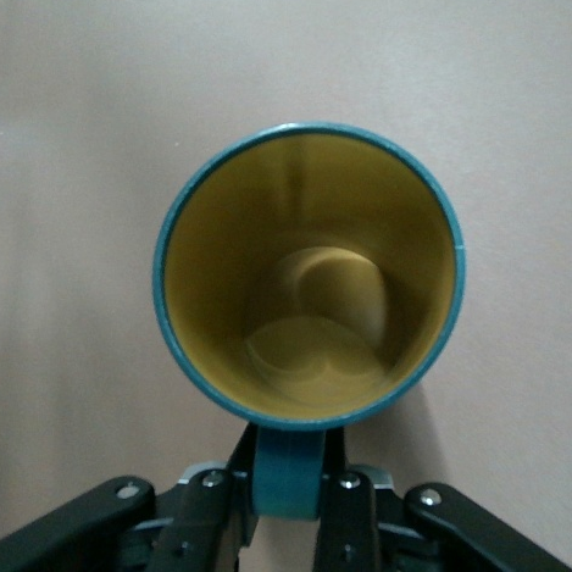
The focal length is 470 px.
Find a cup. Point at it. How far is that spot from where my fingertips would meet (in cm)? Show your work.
Where the fingertips would meet: pixel (294, 463), depth ≈ 16.4 cm
Cup: pixel (309, 267), depth ≈ 20.6 cm
Forward = object depth - fingertip depth = 20.6 - 16.4 = 4.2 cm
Right of the fingertips ≈ 0.4 cm
Down from the fingertips ≈ -7.0 cm
Straight-line distance = √(forward² + right² + down²) = √(4.2² + 0.4² + (-7.0)²) = 8.2 cm
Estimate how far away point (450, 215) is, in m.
0.108
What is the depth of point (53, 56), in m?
0.354
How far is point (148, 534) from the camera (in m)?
0.107
